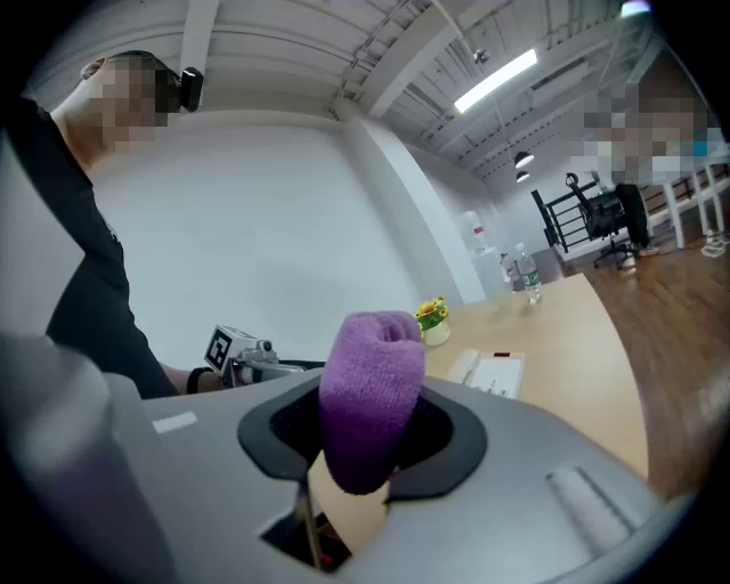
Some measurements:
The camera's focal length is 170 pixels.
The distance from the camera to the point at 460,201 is 282 centimeters.
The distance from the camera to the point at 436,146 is 261 centimeters.
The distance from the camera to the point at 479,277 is 163 centimeters.
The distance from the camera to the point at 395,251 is 134 centimeters.
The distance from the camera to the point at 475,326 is 63 centimeters.
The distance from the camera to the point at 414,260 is 142 centimeters.
